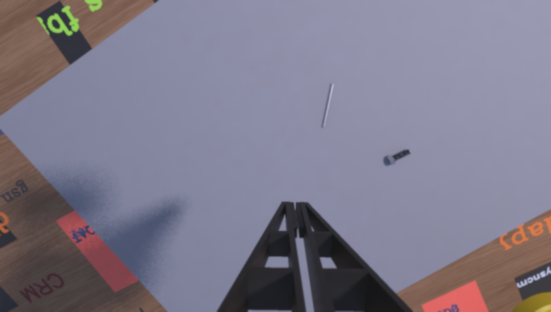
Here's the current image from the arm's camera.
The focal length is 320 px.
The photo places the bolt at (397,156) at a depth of thirty-two centimetres.
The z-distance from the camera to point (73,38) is twenty-nine centimetres.
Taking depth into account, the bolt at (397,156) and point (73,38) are thirty-two centimetres apart.
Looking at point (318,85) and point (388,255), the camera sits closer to point (318,85).
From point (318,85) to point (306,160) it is eight centimetres.
